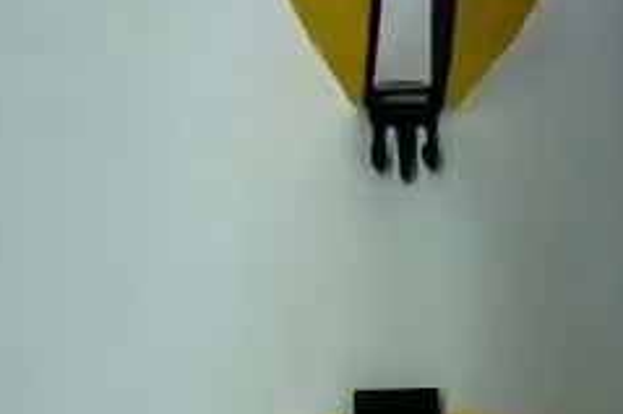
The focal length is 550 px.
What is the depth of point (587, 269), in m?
0.14
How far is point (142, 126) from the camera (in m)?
0.16
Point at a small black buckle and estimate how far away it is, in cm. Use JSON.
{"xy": [405, 110], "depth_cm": 15.0}
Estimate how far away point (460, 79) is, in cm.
13.7
